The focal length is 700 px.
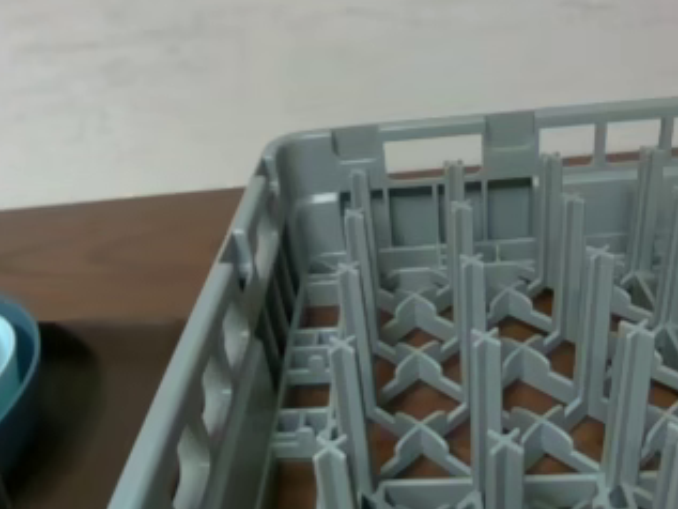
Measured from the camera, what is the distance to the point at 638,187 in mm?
419

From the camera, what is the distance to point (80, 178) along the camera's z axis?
0.637 metres

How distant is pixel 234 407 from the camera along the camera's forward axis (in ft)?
0.925

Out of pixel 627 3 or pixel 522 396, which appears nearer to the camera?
pixel 522 396

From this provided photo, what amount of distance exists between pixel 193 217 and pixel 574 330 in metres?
0.335

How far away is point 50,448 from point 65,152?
1.125 feet

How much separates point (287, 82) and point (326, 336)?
0.268 m

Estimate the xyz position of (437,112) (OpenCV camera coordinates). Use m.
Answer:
(0.084, -0.121, 0.594)

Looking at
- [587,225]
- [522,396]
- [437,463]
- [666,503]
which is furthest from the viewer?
[587,225]

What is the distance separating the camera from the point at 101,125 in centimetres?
61.3

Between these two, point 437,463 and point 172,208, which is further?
point 172,208

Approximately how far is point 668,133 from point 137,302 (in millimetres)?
359

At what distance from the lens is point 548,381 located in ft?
1.143

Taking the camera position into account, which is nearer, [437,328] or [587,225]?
[437,328]

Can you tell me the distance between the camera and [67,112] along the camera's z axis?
609 mm

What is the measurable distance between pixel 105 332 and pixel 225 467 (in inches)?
8.65

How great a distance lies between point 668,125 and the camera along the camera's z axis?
1.380 feet

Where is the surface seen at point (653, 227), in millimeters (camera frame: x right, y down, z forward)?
(191, -16, 419)

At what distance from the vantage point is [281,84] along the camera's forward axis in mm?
589

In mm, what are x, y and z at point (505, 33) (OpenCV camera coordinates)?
(134, -178, 562)

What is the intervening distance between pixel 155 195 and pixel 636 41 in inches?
17.04

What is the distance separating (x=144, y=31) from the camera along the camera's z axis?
574 millimetres

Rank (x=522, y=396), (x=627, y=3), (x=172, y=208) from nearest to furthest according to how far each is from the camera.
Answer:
(x=522, y=396) → (x=627, y=3) → (x=172, y=208)
